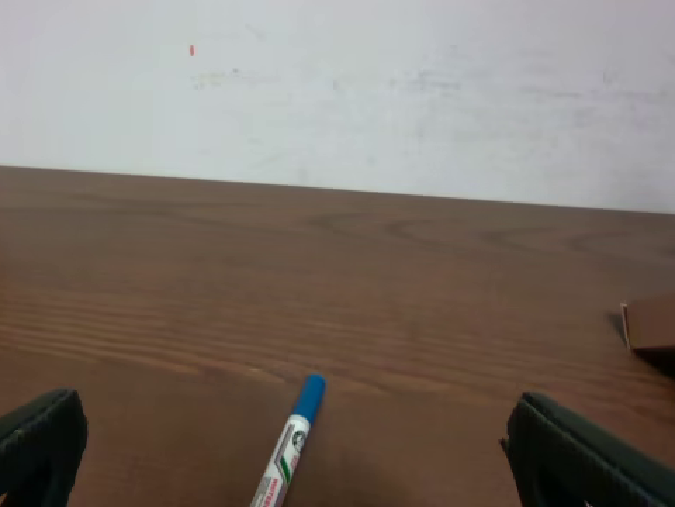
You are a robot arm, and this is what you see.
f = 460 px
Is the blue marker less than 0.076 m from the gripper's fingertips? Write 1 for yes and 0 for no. 0
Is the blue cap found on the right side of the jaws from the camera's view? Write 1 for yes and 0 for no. 1
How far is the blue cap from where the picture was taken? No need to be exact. About 0.31 m.
